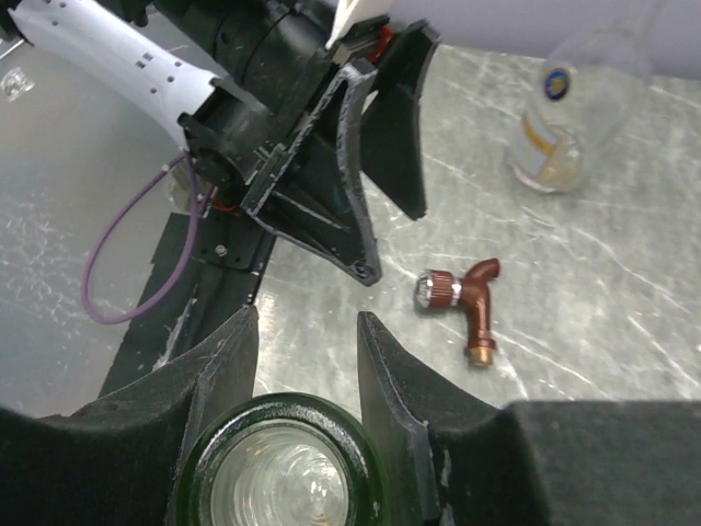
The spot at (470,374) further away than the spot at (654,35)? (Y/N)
N.
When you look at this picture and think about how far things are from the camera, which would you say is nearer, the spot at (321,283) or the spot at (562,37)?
The spot at (321,283).
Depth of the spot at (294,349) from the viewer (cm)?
48.1 cm.
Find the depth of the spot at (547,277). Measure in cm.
49.5 cm.
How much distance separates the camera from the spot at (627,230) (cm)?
50.8 cm.
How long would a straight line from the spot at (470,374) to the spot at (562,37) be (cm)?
42.6 cm.
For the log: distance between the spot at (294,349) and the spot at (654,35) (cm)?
54.3 cm.
